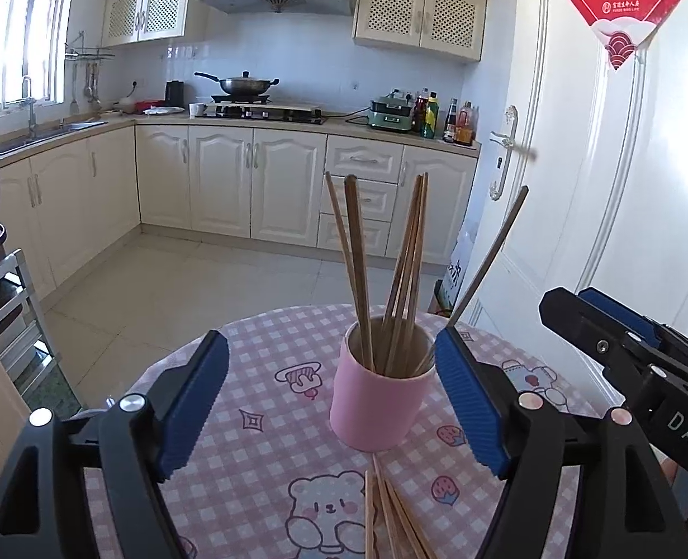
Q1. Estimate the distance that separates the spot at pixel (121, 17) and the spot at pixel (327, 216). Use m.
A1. ~2.05 m

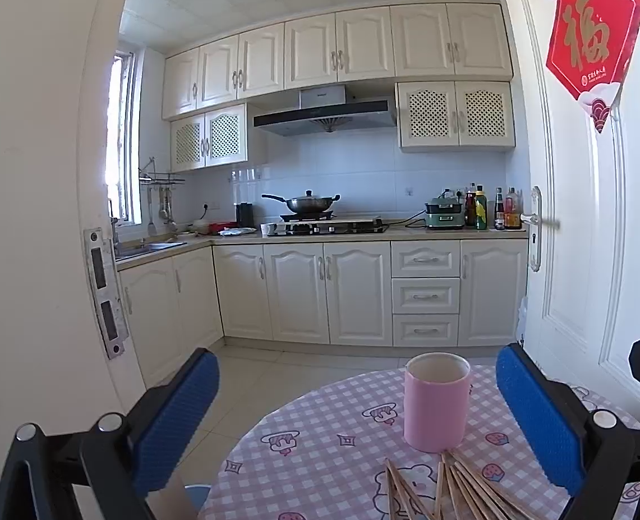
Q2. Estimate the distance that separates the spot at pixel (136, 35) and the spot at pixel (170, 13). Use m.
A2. ~0.40 m

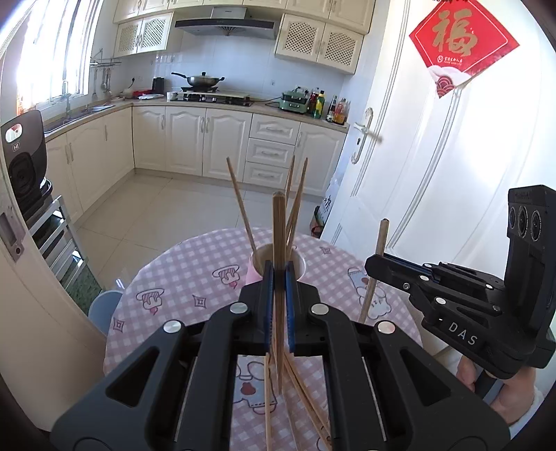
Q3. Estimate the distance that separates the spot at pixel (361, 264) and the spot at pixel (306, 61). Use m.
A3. ~1.92 m

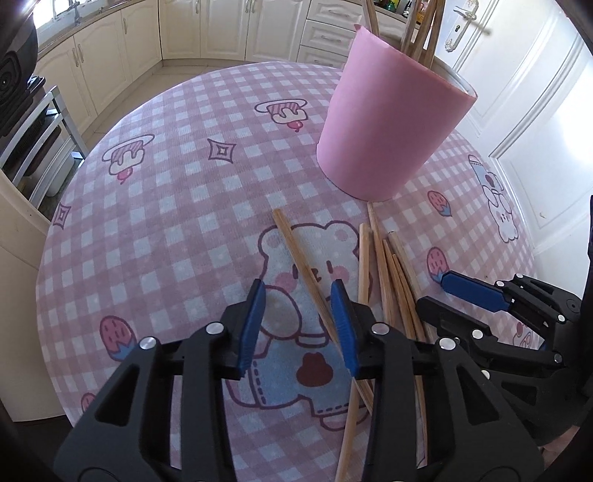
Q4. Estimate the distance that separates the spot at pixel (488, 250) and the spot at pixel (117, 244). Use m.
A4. ~0.32 m

